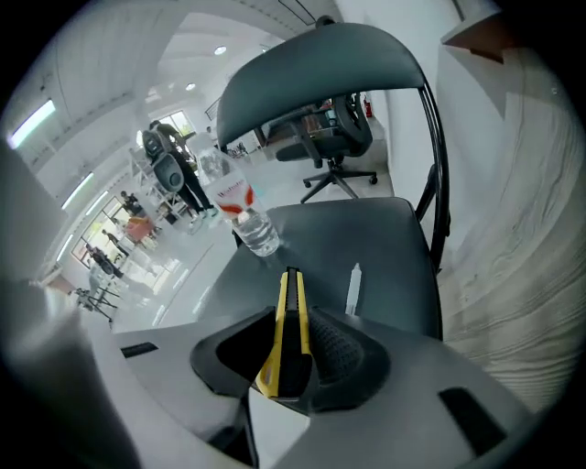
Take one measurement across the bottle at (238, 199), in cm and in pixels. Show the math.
Real span ~ 5.3 cm
Edge pixels: (221, 210), (253, 191)
Span in pixels = sqrt((253 - 221)**2 + (210 - 191)**2) = 37 px
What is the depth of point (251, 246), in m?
0.249
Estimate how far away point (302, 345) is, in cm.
8.6
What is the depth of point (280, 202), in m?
1.277
